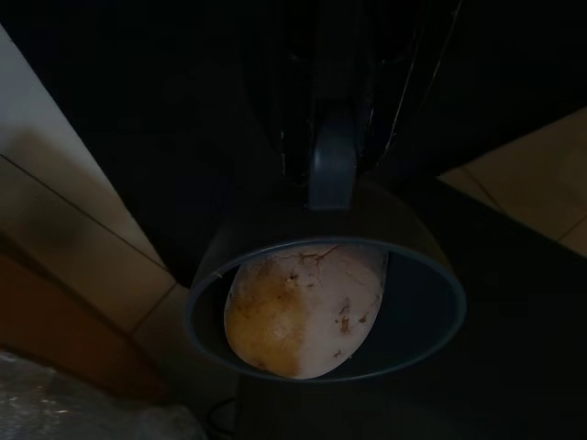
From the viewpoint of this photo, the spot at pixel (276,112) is 75 mm away.
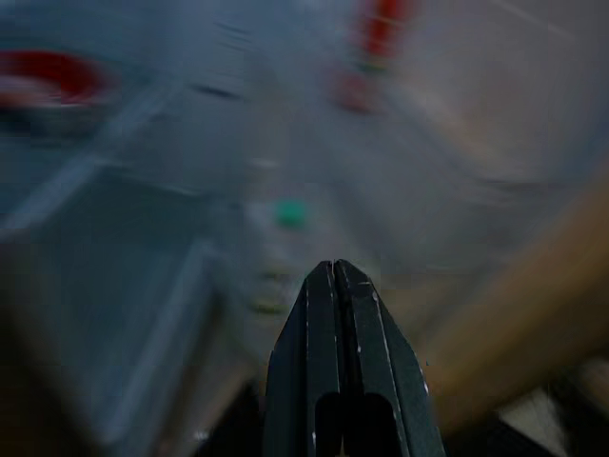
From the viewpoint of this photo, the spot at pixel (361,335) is 75 mm away.
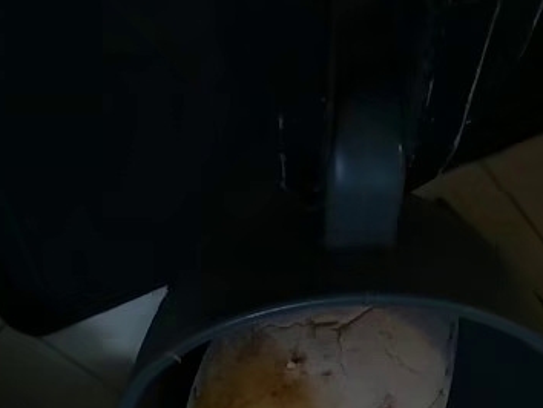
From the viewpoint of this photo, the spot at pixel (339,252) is 83 mm away.
